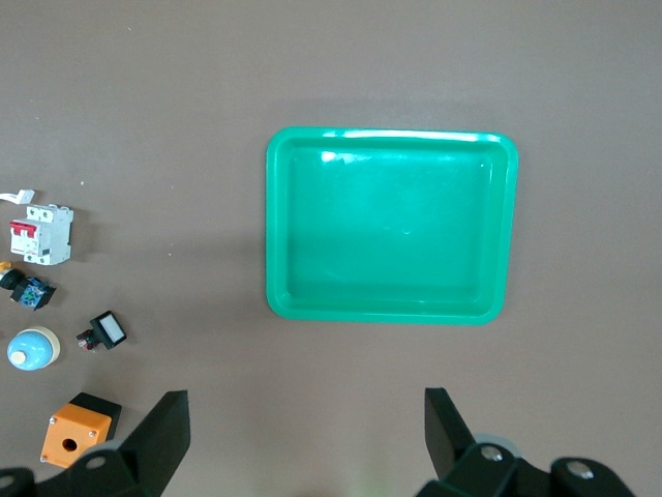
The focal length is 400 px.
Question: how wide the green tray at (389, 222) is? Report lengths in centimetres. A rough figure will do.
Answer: Roughly 33 centimetres

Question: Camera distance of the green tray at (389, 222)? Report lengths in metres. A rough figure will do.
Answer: Roughly 0.57 metres

